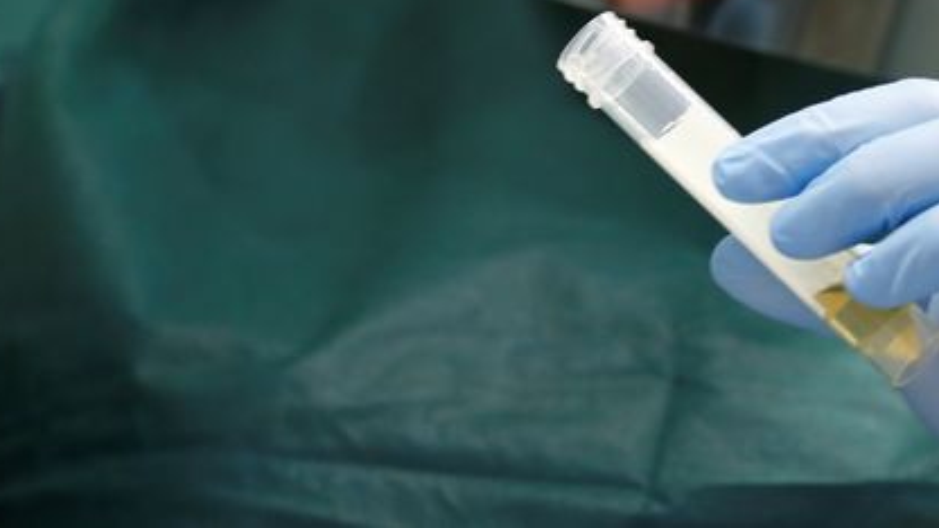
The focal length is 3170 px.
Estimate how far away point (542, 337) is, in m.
0.777
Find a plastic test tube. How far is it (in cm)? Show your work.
Location: (691, 161)
Opposite edges: (578, 34), (913, 373)
Size in the image = sqrt((913 - 578)**2 + (373 - 34)**2) = 477 px
True size ~ 9.5 cm
Distance = focal length * true size / size in the image = 3170 * 9.5 / 477 = 63.1 cm
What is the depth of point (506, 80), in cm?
84.1
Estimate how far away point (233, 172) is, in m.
0.831
